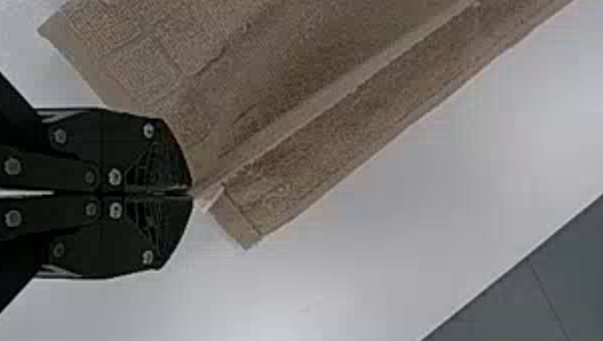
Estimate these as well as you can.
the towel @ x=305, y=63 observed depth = 27.1 cm
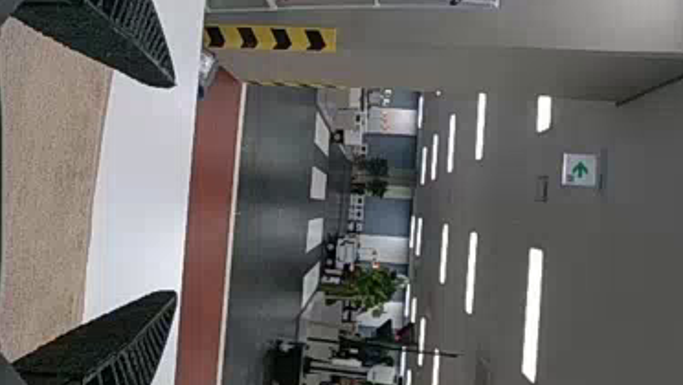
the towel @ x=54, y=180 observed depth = 31.6 cm
